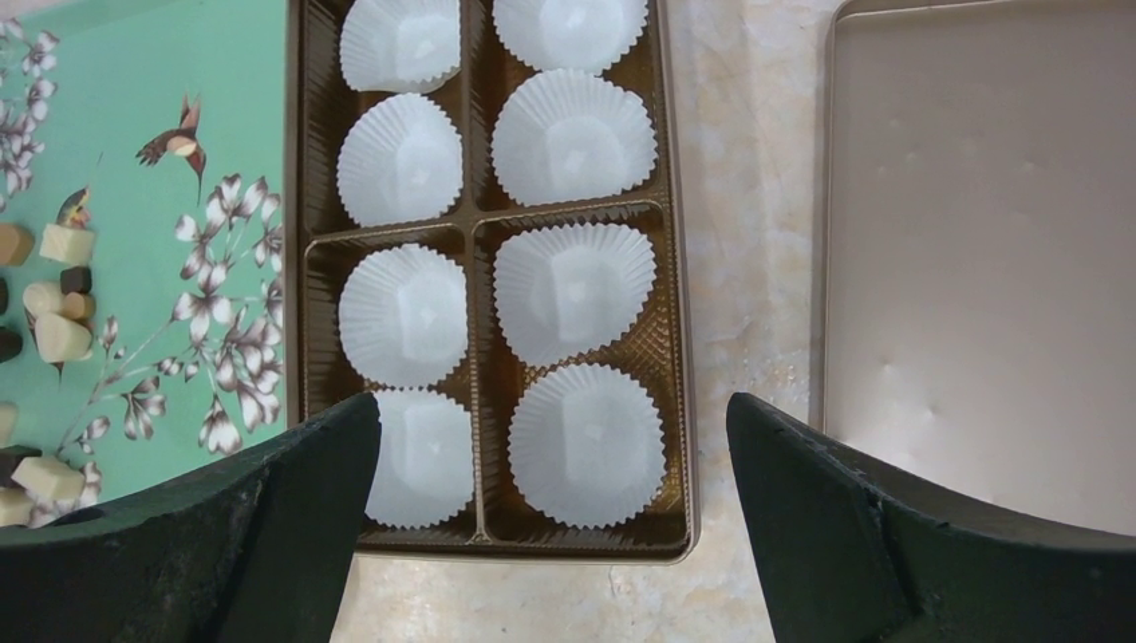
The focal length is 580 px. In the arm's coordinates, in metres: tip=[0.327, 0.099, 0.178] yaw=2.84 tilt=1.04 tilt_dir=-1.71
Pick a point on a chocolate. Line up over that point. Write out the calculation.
Chocolate: pixel (77, 275)
Where the gripper would land: (633, 408)
Error right in the image ≈ -0.381 m
Error up in the image ≈ 0.089 m
Image right, in the arm's axes = (cos(yaw), sin(yaw)) = (cos(2.84), sin(2.84)) = (-0.955, 0.297)
Image up, in the arm's axes = (-sin(yaw), cos(yaw)) = (-0.297, -0.955)
Move = error right × image right + error up × image up = -0.381 × (-0.955, 0.297) + 0.089 × (-0.297, -0.955) = (0.337, -0.198) m
Goal = tip + move = (0.327, 0.099) + (0.337, -0.198) = (0.664, -0.099) m
Distance to move = √(0.337² + (-0.198)²) = 0.391 m
Lined up before the move (within 0.02 m)? 0.391 ≥ 0.02, so no
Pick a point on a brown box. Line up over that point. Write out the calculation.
Brown box: pixel (499, 529)
Where the gripper would land: (633, 408)
Error right in the image ≈ -0.062 m
Error up in the image ≈ -0.057 m
Image right, in the arm's axes = (cos(yaw), sin(yaw)) = (cos(2.84), sin(2.84)) = (-0.955, 0.297)
Image up, in the arm's axes = (-sin(yaw), cos(yaw)) = (-0.297, -0.955)
Move = error right × image right + error up × image up = -0.062 × (-0.955, 0.297) + (-0.057) × (-0.297, -0.955) = (0.076, 0.036) m
Goal = tip + move = (0.327, 0.099) + (0.076, 0.036) = (0.403, 0.135) m
Distance to move = √(0.076² + 0.036²) = 0.084 m
Lined up before the move (within 0.02 m)? 0.084 ≥ 0.02, so no
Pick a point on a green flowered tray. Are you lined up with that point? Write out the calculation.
Green flowered tray: pixel (144, 81)
Where the gripper would land: (633, 408)
Error right in the image ≈ -0.341 m
Error up in the image ≈ 0.226 m
Image right, in the arm's axes = (cos(yaw), sin(yaw)) = (cos(2.84), sin(2.84)) = (-0.955, 0.297)
Image up, in the arm's axes = (-sin(yaw), cos(yaw)) = (-0.297, -0.955)
Move = error right × image right + error up × image up = -0.341 × (-0.955, 0.297) + 0.226 × (-0.297, -0.955) = (0.259, -0.317) m
Goal = tip + move = (0.327, 0.099) + (0.259, -0.317) = (0.586, -0.218) m
Distance to move = √(0.259² + (-0.317)²) = 0.409 m
Lined up (within 0.02 m)? 0.409 ≥ 0.02, so no
